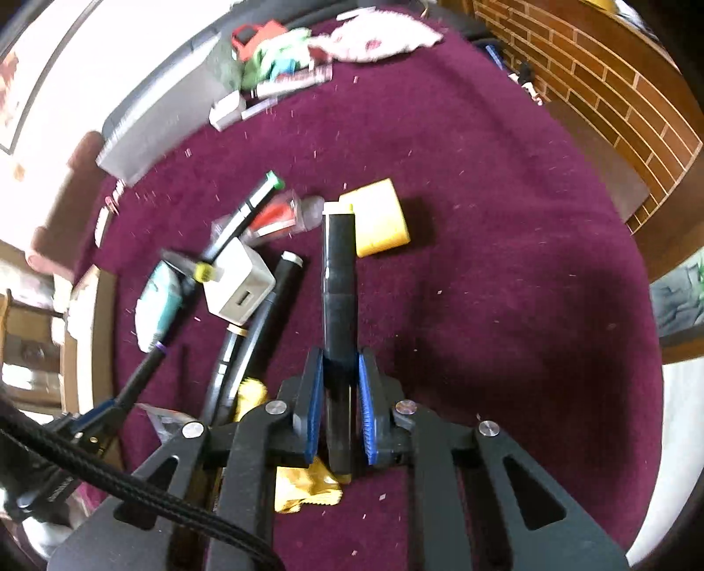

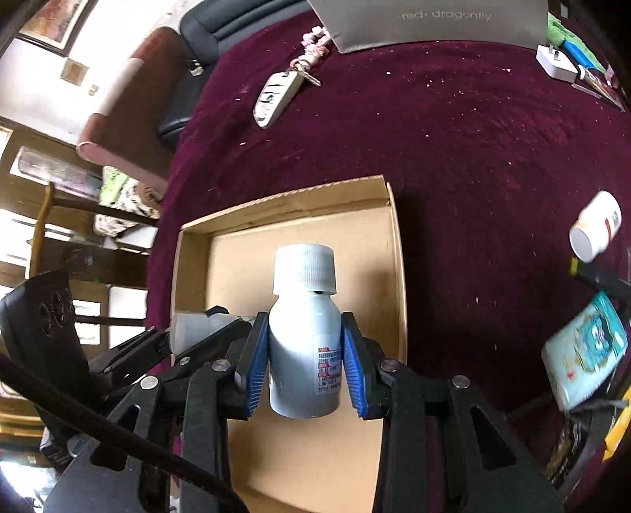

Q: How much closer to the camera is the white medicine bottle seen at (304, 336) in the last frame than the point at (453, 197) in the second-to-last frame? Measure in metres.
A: 0.069
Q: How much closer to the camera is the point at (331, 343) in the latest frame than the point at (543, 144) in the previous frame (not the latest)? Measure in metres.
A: 0.047
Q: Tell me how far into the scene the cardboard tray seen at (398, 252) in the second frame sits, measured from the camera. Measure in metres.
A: 0.136
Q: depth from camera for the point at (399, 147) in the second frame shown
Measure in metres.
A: 0.174
